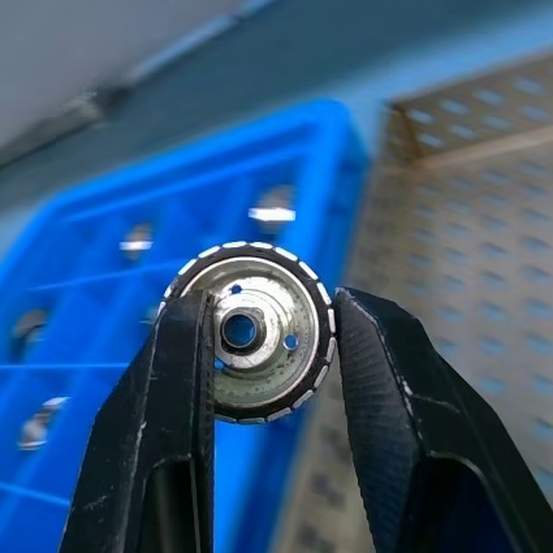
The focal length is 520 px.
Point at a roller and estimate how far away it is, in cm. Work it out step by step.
Pixel: (255, 333)
Opposite edges: (215, 248), (299, 405)
Span in the image = √((299 − 215)² + (405 − 248)²) = 178 px
Actual span ≈ 3.5 cm
Distance = focal length × actual span ÷ span in the image = 520 × 3.5 ÷ 178 = 10.2 cm
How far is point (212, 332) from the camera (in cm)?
9.3
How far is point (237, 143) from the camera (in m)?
0.264
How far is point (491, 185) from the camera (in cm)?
22.5
